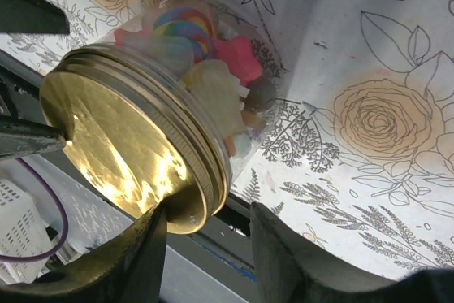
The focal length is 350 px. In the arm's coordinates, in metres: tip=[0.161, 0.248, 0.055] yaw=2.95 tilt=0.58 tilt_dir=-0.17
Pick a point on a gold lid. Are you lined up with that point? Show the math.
Gold lid: pixel (143, 149)
Spot straight below the gripper: (208, 208)
Offset right in the image: about -0.018 m
Offset up in the image: about 0.037 m
Image right, in the arm's axes = (cos(yaw), sin(yaw)) = (cos(2.95), sin(2.95)) = (-0.982, 0.190)
Image up, in the arm's axes = (-sin(yaw), cos(yaw)) = (-0.190, -0.982)
Move = offset right * image right + offset up * image up = -0.018 * (-0.982, 0.190) + 0.037 * (-0.190, -0.982) = (0.011, -0.040) m
Target = tip + move = (0.161, 0.248) + (0.011, -0.040) = (0.172, 0.208) m
Length of the move = sqrt(0.011^2 + (-0.040)^2) = 0.041 m
Lined up (within 0.02 m)? 0.041 >= 0.02, so no
